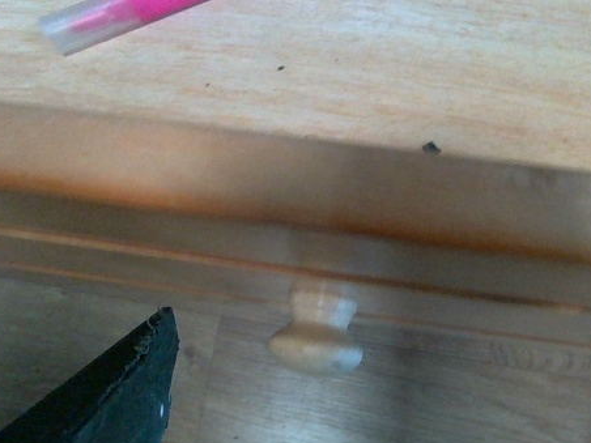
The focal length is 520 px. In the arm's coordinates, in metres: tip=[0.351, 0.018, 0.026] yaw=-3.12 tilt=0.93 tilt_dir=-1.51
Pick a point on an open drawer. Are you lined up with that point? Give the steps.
Open drawer: at (314, 192)
Going straight down, the gripper lands at: (377, 347)
Offset right in the image: about -0.010 m
Offset up in the image: about 0.012 m
Image right, in the arm's axes = (cos(yaw), sin(yaw)) = (cos(-3.12), sin(-3.12)) = (-1.000, -0.022)
Image up, in the arm's axes = (-sin(yaw), cos(yaw)) = (0.022, -1.000)
Move = offset right * image right + offset up * image up = -0.010 * (-1.000, -0.022) + 0.012 * (0.022, -1.000) = (0.010, -0.012) m
New position = tip + move = (0.351, 0.018) + (0.010, -0.012) = (0.361, 0.006) m
Distance to move = sqrt(0.010^2 + (-0.012)^2) = 0.016 m
Lined up (within 0.02 m)? 0.016 < 0.02, so yes
